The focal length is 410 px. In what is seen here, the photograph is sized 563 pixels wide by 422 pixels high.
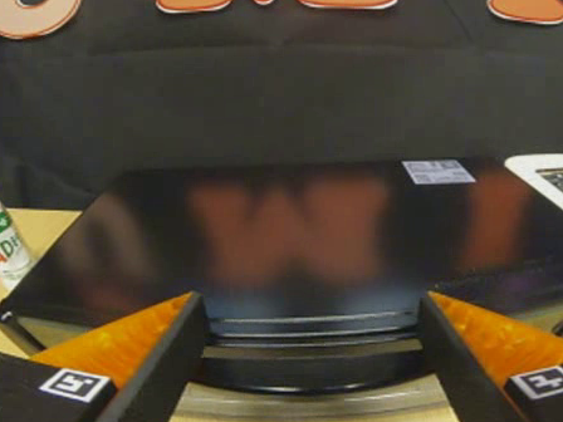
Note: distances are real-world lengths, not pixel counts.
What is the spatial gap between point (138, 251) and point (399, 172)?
0.749 ft

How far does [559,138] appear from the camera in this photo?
61.9 centimetres

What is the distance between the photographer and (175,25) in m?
0.566

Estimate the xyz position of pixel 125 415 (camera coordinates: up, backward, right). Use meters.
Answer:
(-0.059, -0.084, -0.039)

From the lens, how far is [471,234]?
24.9 centimetres

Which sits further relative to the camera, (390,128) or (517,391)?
(390,128)

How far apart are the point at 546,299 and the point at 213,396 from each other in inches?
10.45

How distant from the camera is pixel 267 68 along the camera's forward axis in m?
0.599

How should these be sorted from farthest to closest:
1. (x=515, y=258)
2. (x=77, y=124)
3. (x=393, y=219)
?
(x=77, y=124)
(x=393, y=219)
(x=515, y=258)

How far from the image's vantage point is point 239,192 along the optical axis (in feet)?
1.070

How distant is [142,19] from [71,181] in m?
0.398

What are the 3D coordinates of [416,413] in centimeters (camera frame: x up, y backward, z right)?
(-21.2, -30.8, 11.3)

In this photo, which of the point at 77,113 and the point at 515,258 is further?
the point at 77,113

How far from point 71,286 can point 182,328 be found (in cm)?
11.4

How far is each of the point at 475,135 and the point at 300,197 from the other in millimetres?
467

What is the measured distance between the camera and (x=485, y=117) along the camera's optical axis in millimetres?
613

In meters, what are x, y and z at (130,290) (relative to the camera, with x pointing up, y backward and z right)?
(-0.053, -0.216, -0.085)

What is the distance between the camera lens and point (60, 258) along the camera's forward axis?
9.57 inches

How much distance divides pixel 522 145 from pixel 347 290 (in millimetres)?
605

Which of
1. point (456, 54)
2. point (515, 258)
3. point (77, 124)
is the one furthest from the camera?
point (77, 124)

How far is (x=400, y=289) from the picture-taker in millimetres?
208

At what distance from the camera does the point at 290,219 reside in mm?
285

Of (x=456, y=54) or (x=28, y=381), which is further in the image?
(x=456, y=54)
